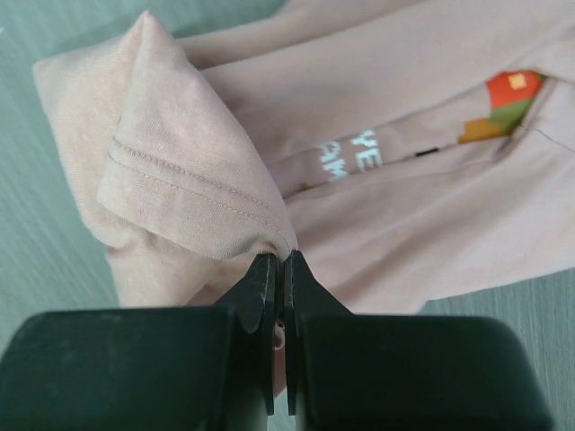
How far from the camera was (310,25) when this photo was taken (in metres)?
0.172

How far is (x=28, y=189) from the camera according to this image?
198 millimetres

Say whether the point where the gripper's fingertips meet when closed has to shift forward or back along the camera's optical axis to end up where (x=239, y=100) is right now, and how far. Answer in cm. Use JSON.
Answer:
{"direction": "forward", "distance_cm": 2.8}

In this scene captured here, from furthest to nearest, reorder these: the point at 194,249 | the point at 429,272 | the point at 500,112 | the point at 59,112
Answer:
the point at 429,272
the point at 500,112
the point at 59,112
the point at 194,249

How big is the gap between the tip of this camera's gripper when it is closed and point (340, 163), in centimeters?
7.7

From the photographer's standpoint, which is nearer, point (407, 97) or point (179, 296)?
point (179, 296)

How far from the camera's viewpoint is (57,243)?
211 millimetres

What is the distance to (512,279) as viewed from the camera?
24.4cm

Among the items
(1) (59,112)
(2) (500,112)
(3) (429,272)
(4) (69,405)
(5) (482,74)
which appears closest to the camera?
(4) (69,405)

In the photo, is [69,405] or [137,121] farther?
[137,121]

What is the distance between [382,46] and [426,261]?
0.132 m

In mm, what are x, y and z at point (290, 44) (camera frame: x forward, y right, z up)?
(175, 1, 85)

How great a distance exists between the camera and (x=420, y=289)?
0.235 m

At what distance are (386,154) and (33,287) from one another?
23.3cm

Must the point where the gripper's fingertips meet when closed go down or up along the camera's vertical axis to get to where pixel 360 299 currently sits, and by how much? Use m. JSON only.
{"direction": "down", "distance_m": 0.038}

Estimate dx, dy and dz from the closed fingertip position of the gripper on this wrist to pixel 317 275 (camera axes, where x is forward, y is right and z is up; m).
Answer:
(0.077, 0.021, -0.021)

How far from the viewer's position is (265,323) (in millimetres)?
73

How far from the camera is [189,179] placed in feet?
0.430

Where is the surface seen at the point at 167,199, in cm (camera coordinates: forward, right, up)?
(13.1, -4.5, 0.6)

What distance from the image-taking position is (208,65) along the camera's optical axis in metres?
0.178

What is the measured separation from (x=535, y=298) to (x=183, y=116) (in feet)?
0.909

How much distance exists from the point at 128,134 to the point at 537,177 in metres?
0.228

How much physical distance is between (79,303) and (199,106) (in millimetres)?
170

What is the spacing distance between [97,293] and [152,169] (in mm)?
137

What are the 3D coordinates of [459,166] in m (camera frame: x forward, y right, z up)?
(0.205, 0.100, 0.028)

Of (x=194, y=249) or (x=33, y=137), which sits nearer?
(x=194, y=249)

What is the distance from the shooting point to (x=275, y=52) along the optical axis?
0.565 feet
